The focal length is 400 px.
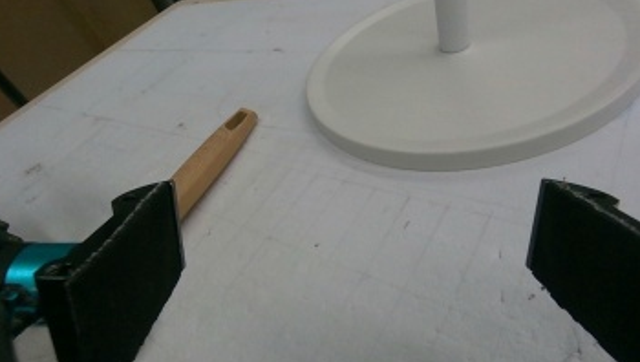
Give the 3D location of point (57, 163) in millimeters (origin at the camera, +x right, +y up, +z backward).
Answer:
(-239, 16, -355)

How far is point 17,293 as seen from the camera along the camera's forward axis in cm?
20.2

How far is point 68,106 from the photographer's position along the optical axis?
454mm

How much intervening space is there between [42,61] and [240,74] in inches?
68.80

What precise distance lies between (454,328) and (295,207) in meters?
0.103

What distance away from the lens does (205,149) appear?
25.7 centimetres

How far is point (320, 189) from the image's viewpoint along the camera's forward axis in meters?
0.222

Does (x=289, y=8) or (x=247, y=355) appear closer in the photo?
(x=247, y=355)

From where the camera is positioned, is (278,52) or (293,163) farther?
(278,52)

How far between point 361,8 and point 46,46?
1.794 metres

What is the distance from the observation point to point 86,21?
175.4 cm

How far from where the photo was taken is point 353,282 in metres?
0.173

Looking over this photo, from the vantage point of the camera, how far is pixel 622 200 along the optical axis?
0.163m

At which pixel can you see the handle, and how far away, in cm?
(209,159), 25.0 cm

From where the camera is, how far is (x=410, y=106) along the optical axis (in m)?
0.231

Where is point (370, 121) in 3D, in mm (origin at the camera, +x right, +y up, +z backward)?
(29, 35, -233)

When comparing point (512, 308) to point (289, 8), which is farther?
point (289, 8)

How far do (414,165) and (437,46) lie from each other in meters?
0.106
